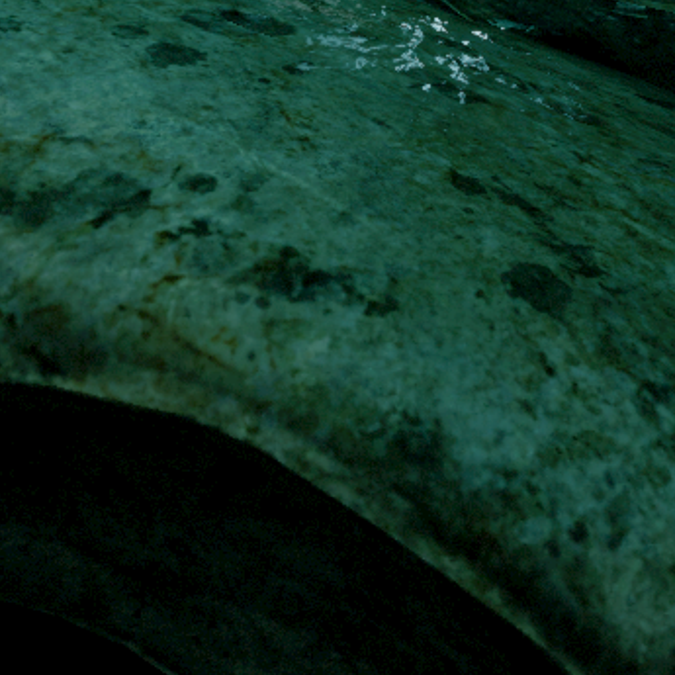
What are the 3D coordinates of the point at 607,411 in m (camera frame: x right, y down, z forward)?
(0.30, 0.08, 0.74)

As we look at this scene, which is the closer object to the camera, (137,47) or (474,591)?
(474,591)

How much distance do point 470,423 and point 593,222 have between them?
1.55 ft

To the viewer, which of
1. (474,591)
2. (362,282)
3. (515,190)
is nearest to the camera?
(474,591)

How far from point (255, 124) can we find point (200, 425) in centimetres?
49

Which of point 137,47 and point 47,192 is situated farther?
point 137,47

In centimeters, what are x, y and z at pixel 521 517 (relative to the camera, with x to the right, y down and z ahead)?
(19, 18, 68)

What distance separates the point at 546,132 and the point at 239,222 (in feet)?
2.35

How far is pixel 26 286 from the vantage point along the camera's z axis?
0.72 meters

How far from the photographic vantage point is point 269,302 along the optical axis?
73 cm

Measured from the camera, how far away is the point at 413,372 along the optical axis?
28.1 inches

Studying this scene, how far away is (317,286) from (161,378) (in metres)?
0.21

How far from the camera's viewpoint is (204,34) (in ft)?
3.88

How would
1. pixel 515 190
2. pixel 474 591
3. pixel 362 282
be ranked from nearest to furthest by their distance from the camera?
1. pixel 474 591
2. pixel 362 282
3. pixel 515 190

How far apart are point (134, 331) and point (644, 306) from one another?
0.66 meters

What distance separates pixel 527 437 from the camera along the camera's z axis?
2.33ft

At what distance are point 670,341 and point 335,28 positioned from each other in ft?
3.61

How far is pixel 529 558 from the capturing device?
0.67 metres

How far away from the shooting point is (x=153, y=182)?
808 millimetres

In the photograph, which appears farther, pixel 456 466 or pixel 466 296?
pixel 466 296

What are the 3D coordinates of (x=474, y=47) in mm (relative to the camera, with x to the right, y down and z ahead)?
(406, -859, 1789)

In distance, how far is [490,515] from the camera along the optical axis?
68 cm

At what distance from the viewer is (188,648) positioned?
1203 mm
